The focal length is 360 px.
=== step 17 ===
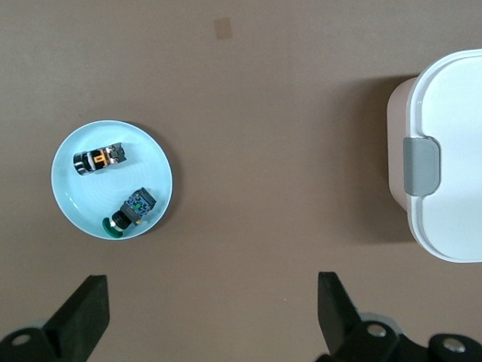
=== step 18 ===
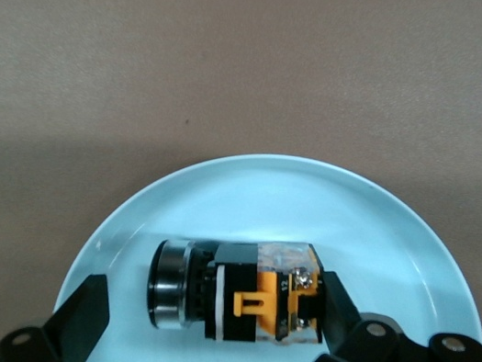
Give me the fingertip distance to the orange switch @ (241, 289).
Distance is 1.4 in.
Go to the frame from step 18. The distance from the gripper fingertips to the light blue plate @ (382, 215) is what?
It measures 3.2 in.
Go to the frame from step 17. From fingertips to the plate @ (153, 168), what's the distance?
Approximately 15.7 in.
